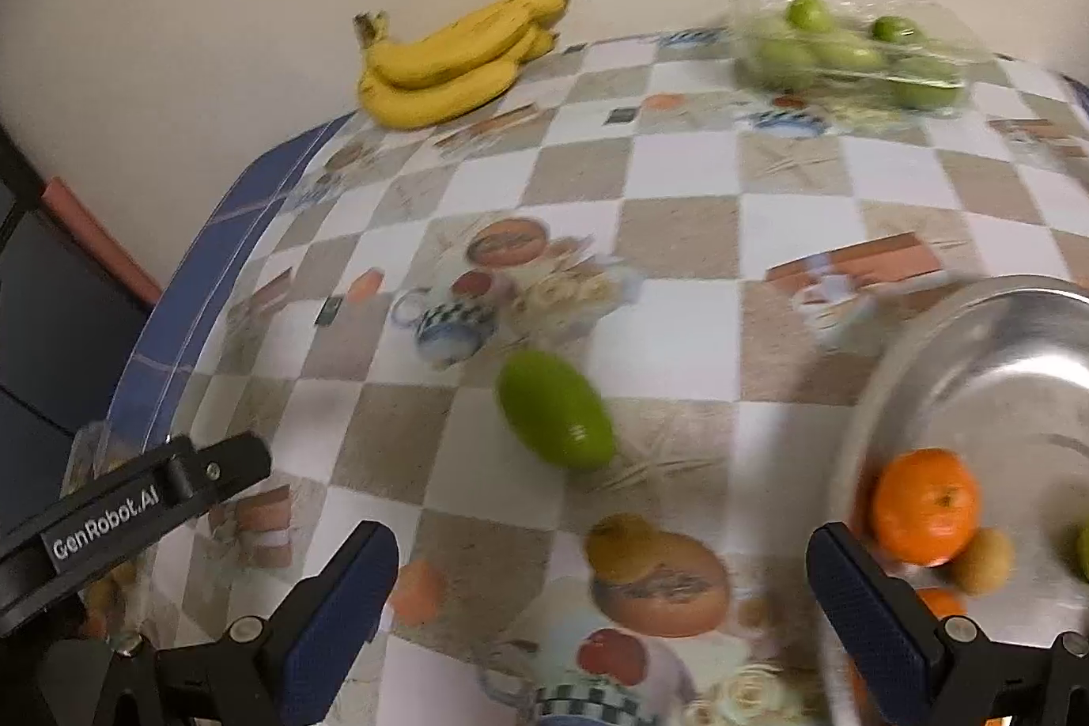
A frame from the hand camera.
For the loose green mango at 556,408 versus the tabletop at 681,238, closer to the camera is the loose green mango.
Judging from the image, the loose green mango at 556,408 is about 56 mm long.
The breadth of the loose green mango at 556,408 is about 34 mm.
